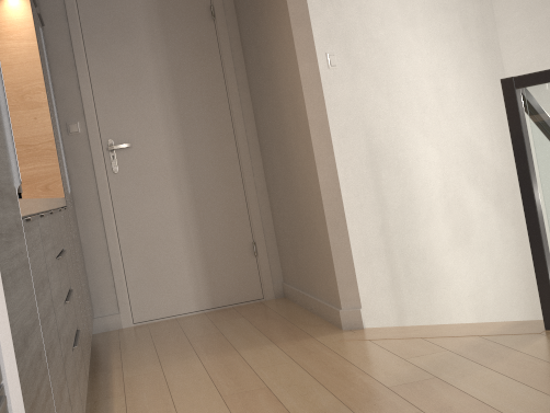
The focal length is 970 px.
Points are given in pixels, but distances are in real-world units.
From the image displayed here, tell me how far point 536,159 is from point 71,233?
86.7 inches

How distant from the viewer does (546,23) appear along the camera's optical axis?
644cm

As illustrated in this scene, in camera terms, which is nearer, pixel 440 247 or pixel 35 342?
pixel 35 342

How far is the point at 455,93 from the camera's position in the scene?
5.73 m

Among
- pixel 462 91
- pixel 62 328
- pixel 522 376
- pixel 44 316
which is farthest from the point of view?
pixel 462 91

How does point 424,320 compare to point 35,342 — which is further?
point 424,320

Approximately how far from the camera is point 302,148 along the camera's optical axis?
4852 millimetres

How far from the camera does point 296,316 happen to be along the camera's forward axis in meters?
5.31

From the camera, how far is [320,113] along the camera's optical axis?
4.58m

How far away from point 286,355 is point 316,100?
1.20 metres

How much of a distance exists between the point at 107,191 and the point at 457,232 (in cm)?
211

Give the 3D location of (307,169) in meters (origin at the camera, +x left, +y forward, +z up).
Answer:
(-0.16, 4.84, 0.19)

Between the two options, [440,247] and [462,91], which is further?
[462,91]

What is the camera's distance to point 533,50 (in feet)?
21.1

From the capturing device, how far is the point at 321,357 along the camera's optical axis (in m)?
4.10

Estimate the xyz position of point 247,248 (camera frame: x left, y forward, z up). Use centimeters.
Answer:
(18, 611, -26)

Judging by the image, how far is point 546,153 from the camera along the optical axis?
3829 mm

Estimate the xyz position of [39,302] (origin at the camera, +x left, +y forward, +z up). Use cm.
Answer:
(55, 225, -23)

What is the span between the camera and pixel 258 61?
5628 millimetres

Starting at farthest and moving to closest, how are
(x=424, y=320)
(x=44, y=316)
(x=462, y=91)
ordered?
(x=462, y=91)
(x=424, y=320)
(x=44, y=316)

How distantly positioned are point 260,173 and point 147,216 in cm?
76

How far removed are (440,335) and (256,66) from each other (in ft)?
7.28

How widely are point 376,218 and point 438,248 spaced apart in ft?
2.16
